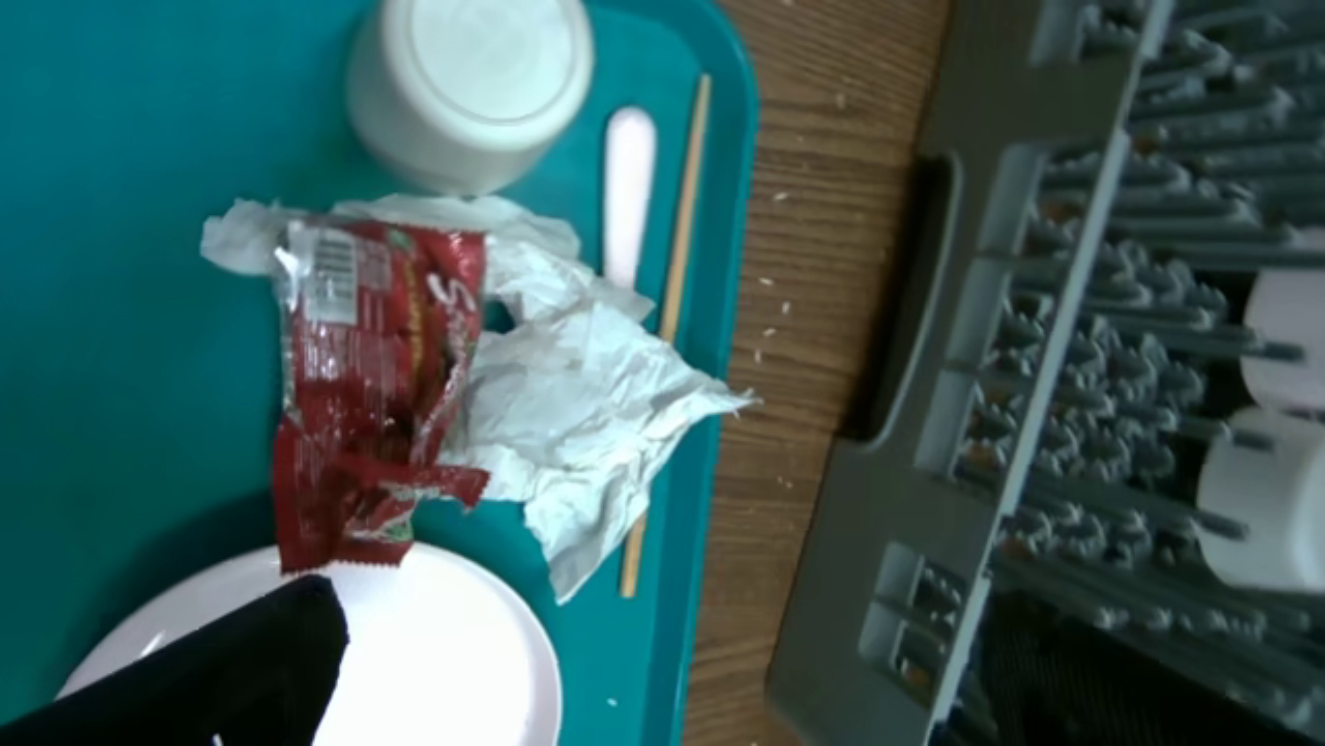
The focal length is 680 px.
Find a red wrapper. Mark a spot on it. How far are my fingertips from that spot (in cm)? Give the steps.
Where the fingertips would meet: at (659, 613), depth ≈ 9.5 cm
Red wrapper: at (379, 280), depth ≈ 21.9 cm
Forward = object depth - fingertip depth = 21.9 - 9.5 = 12.4 cm
Right of the fingertips ≈ -9.3 cm
Down from the fingertips ≈ -6.5 cm
Total distance = √(forward² + right² + down²) = √(12.4² + (-9.3)² + (-6.5)²) = 16.8 cm
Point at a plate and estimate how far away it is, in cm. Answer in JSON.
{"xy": [448, 666], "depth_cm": 28.7}
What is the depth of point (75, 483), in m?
0.23
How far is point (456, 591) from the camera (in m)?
0.28
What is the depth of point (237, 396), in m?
0.25
